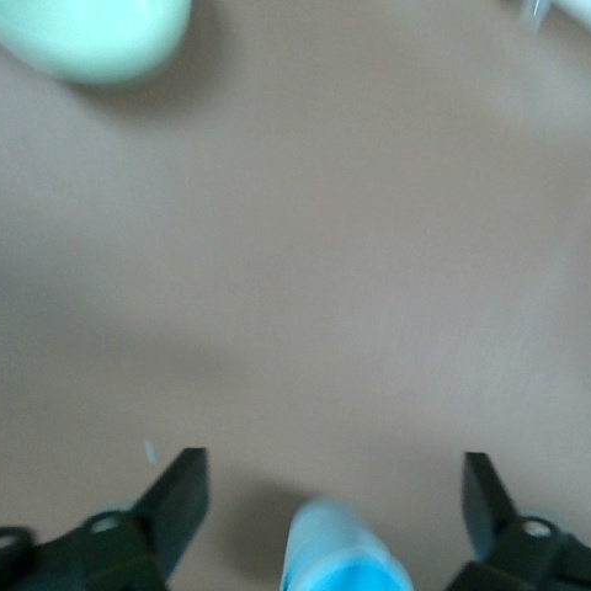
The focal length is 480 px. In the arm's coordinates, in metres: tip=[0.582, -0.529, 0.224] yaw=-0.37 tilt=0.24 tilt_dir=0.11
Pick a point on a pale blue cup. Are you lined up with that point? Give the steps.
Pale blue cup: pixel (333, 553)
Going straight down, the gripper lands at: (293, 386)
Error right in the picture ≈ 0.019 m
Error up in the picture ≈ -0.100 m
Picture right, in the arm's axes = (cos(yaw), sin(yaw)) = (cos(-0.37), sin(-0.37)) = (0.932, -0.362)
Picture up, in the arm's axes = (-sin(yaw), cos(yaw)) = (0.362, 0.932)
Move = error right × picture right + error up × picture up = 0.019 × (0.932, -0.362) + (-0.100) × (0.362, 0.932) = (-0.018, -0.100) m
Target = tip + move = (0.582, -0.529) + (-0.018, -0.100) = (0.564, -0.629) m
Distance to move = √((-0.018)² + (-0.100)²) = 0.102 m
Lined up (within 0.02 m)? 0.102 ≥ 0.02, so no
